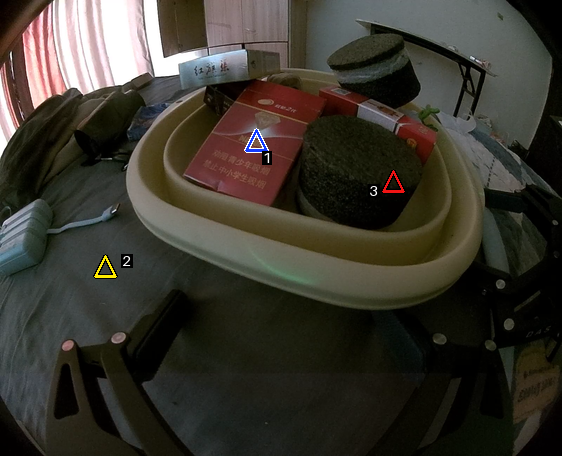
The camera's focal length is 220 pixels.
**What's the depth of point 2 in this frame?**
11.2 centimetres

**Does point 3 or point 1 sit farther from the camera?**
Point 1

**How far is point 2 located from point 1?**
12.9 centimetres

